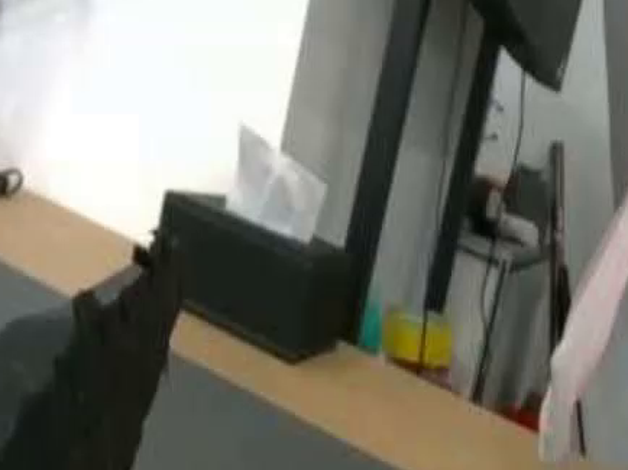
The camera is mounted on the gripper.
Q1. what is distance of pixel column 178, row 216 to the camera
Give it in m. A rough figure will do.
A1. 0.85 m

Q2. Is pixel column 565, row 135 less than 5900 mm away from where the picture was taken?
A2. yes

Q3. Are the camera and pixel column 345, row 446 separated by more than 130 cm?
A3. no

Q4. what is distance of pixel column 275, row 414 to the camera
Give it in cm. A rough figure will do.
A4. 65 cm

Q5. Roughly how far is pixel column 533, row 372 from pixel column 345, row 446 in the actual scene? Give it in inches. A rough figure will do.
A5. 100 in

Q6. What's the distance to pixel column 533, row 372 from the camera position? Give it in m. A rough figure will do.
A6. 2.97 m

